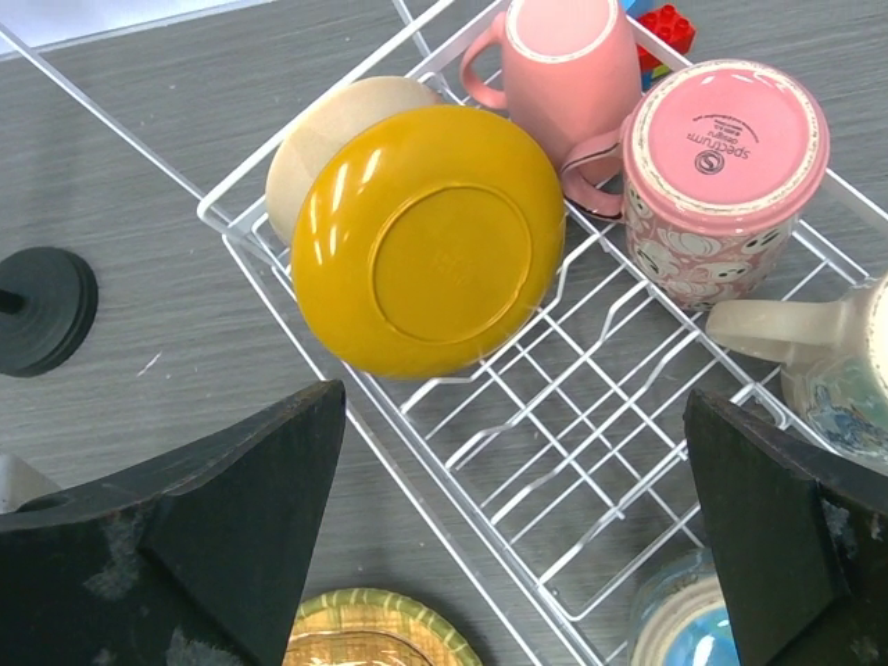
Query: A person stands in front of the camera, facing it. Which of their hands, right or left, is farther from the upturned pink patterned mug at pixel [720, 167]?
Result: Right
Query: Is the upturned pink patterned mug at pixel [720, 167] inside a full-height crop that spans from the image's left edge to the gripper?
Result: No
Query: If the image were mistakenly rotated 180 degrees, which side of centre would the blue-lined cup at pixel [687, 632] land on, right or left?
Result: Left
